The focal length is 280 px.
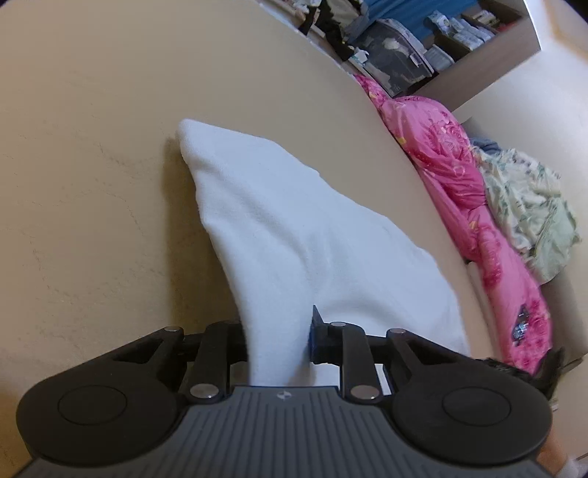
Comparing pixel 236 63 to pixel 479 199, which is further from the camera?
pixel 479 199

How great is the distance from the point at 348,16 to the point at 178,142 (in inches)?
88.33

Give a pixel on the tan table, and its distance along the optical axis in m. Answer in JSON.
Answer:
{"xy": [92, 146], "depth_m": 0.123}

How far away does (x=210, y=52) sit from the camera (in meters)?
0.288

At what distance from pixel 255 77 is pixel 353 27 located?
209.7 cm

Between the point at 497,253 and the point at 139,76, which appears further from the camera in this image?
the point at 497,253

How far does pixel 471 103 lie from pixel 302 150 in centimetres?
248.0

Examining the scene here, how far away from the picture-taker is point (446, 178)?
1.025 meters

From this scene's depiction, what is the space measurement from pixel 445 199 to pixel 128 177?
3.795 feet

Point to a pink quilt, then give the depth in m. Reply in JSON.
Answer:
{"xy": [459, 183], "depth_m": 1.017}

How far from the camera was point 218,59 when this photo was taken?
290mm

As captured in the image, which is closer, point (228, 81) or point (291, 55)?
point (228, 81)

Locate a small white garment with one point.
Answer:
[294,235]

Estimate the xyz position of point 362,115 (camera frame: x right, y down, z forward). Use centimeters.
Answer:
(23.7, -43.4, 78.6)

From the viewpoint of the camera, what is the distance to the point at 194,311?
0.428ft

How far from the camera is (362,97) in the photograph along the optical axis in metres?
1.060

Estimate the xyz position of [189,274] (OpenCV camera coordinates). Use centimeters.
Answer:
(-5.1, 1.1, 13.8)

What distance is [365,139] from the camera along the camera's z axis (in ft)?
2.004

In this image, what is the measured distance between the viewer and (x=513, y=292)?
0.853 meters

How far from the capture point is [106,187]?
0.122 meters
